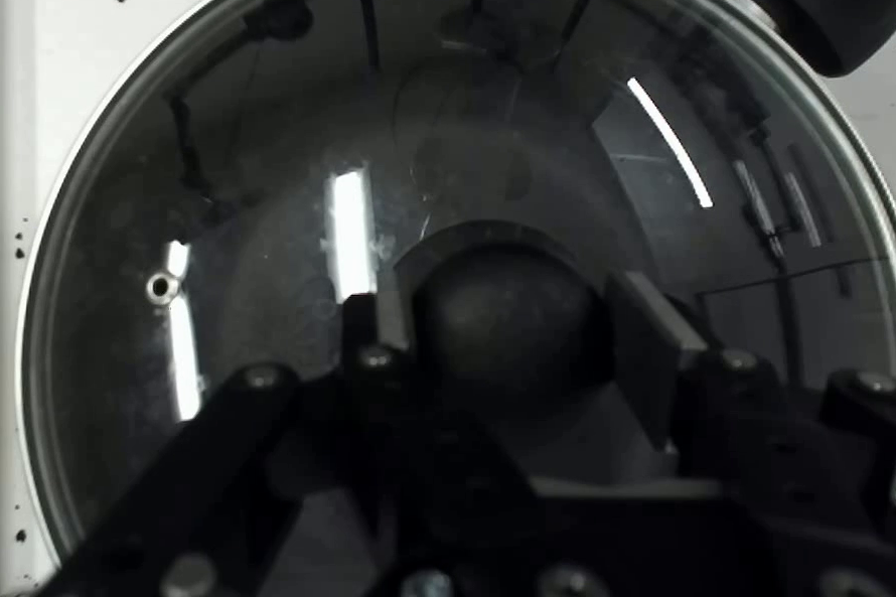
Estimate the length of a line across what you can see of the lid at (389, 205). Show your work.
True size: about 22.3 cm
Endpoints: (30, 275), (842, 118)
Size in the image = sqrt((842 - 30)^2 + (275 - 118)^2) = 827 px
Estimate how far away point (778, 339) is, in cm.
20.8
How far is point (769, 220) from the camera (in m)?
0.21
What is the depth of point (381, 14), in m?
0.22
